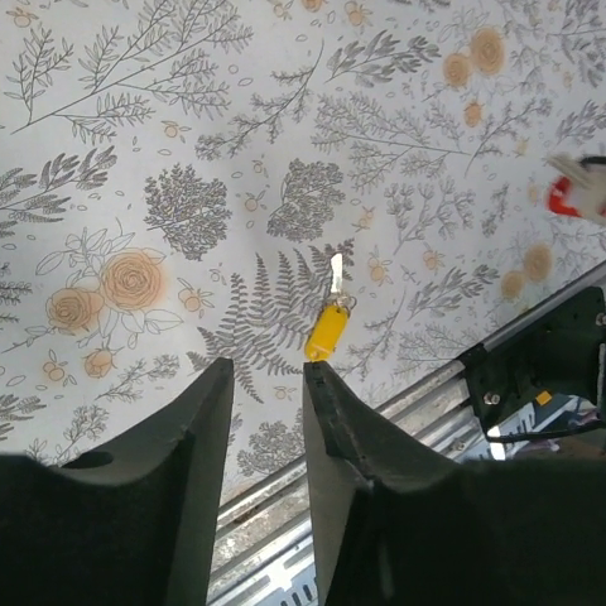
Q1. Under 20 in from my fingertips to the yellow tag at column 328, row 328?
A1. Yes.

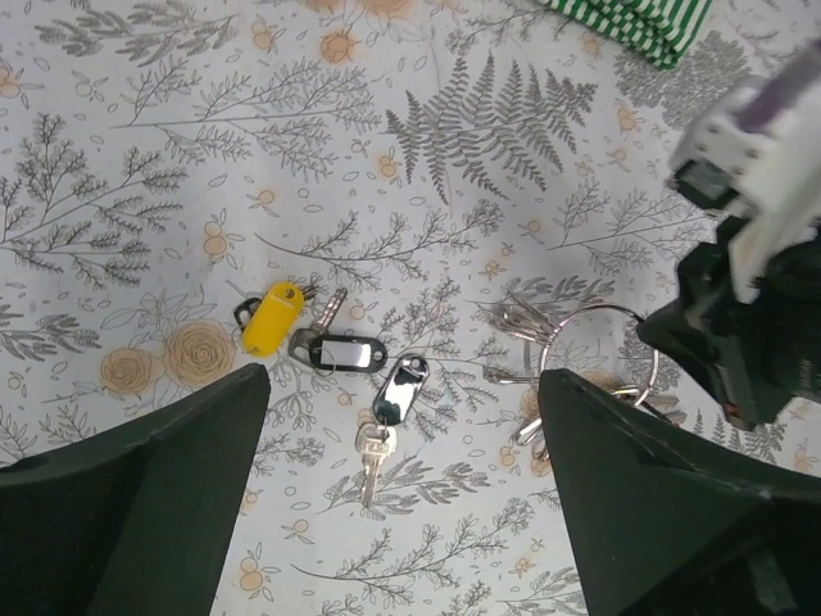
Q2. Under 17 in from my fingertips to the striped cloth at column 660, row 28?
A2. Yes.

